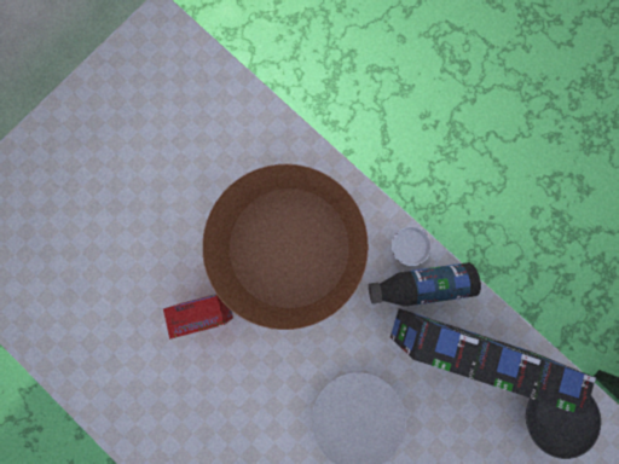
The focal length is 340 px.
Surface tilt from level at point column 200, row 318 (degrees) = 0 deg
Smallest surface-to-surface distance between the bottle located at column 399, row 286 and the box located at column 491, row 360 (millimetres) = 6 mm
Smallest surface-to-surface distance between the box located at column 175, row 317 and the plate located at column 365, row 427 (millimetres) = 167 mm
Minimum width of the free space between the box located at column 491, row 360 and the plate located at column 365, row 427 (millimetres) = 58 mm
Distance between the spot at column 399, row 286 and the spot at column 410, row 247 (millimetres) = 77 mm
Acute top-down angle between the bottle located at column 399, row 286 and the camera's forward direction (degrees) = 81 deg
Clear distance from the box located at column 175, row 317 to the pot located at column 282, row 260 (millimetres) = 11 mm
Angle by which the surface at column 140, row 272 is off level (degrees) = 0 deg
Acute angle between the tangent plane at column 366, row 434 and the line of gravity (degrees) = 90 deg
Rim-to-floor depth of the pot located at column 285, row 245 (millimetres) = 84 mm
